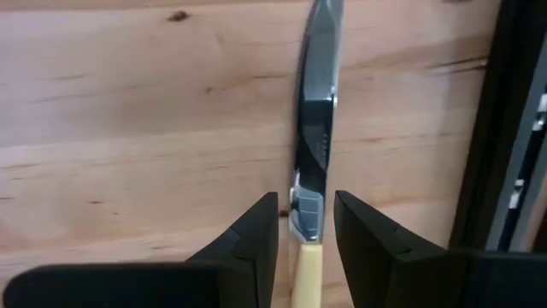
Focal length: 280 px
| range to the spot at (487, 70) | 11.7 centimeters |
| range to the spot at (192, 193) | 12.0 centimeters |
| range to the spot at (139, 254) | 12.8 centimeters |
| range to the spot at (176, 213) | 12.3 centimeters |
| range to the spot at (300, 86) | 10.7 centimeters |
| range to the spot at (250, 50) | 10.3 centimeters |
